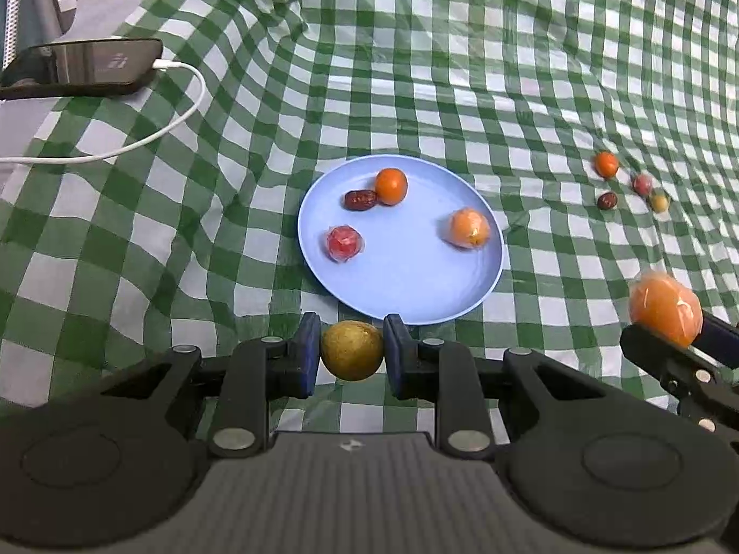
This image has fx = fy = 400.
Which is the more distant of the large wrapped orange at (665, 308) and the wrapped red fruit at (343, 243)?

wrapped red fruit

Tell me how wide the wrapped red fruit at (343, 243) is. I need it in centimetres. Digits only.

3.4

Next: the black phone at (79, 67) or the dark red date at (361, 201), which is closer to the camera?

black phone

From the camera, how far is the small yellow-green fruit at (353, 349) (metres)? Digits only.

0.122

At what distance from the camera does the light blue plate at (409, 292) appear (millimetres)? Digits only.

352

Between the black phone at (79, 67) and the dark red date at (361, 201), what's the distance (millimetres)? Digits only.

293

